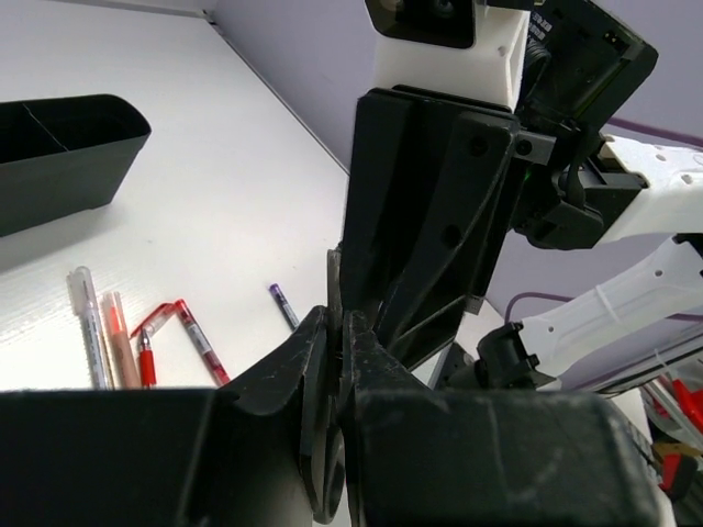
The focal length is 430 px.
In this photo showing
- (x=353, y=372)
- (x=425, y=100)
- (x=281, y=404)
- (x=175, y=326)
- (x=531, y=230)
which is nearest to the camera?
(x=281, y=404)

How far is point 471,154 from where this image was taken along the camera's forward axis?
5.95 inches

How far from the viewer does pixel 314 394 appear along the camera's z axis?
0.089 metres

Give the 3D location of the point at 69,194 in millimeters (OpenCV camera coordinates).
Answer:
(-238, -63, 355)

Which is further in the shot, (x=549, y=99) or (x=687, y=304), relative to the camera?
(x=687, y=304)

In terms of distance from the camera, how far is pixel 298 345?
0.346 feet

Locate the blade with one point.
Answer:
(333, 280)

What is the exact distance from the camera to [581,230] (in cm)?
26.0

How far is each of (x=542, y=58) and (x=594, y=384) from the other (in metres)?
0.781

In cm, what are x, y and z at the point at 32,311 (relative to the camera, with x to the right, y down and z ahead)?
(-24.6, 3.2, 32.4)

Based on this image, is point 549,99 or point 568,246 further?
point 568,246

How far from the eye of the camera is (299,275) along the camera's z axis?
542 millimetres

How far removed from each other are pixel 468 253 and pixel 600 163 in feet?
0.522

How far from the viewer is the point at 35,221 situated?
0.353m

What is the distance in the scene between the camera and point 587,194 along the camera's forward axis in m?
0.256

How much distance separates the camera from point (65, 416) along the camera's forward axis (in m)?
0.033

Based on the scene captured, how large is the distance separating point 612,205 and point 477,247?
0.147 meters
